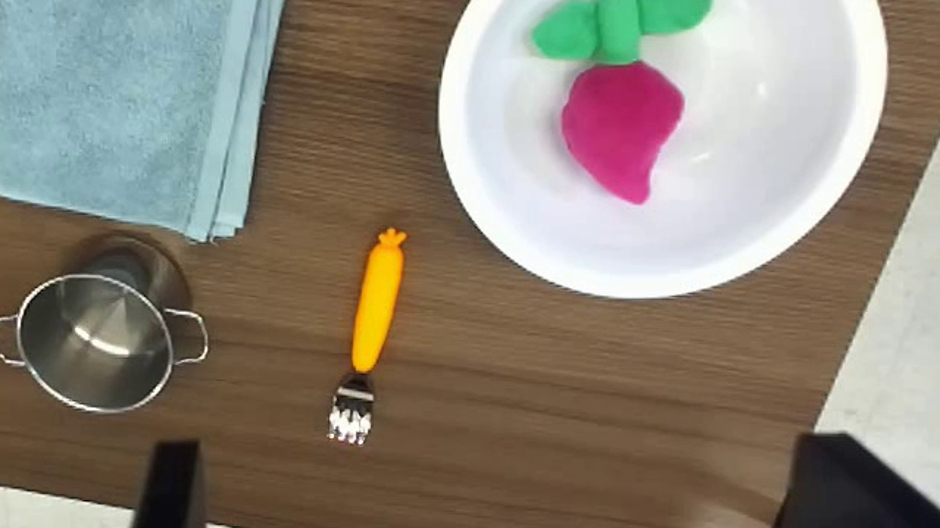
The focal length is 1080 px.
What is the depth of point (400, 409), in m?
0.72
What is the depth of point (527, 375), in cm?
69.1
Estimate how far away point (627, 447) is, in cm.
70.9
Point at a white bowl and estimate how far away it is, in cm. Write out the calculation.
Pixel: (775, 68)
Edges: (440, 88), (884, 88)
Apparent span = 884 − 440 = 444 px
True span ≈ 20.9 cm
Depth = focal length × true span / apparent span = 1080 × 20.9 / 444 = 50.8 cm
